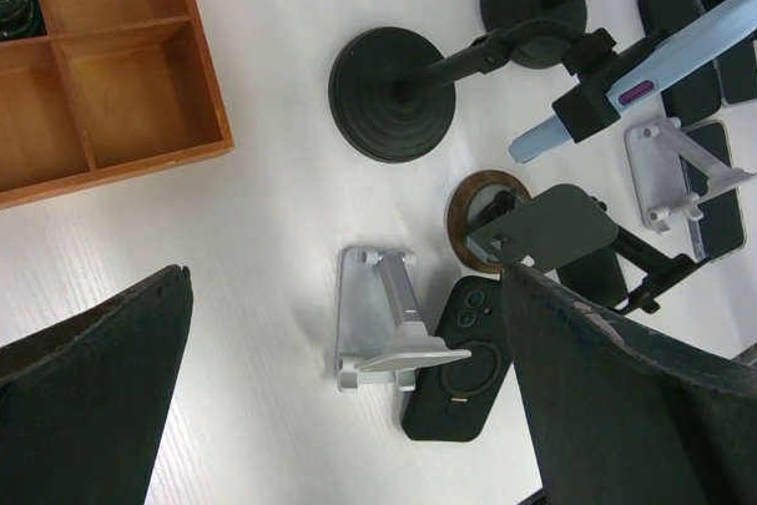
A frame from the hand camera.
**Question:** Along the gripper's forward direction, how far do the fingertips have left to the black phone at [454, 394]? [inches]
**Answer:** 3.2 in

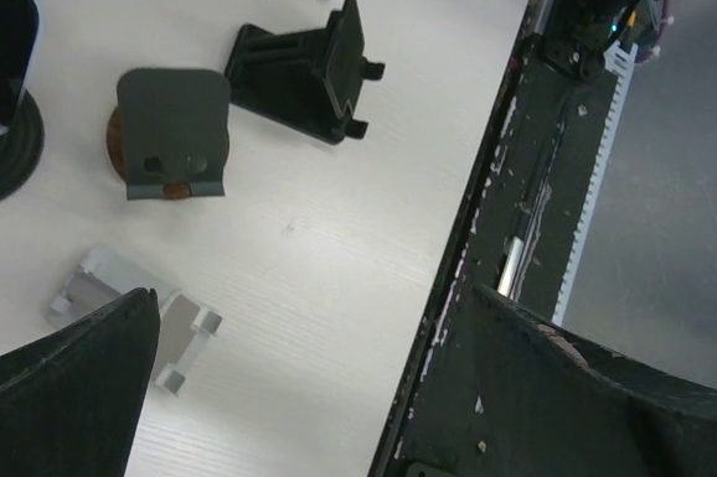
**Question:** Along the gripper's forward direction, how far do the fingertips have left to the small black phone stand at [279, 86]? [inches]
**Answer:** 11.8 in

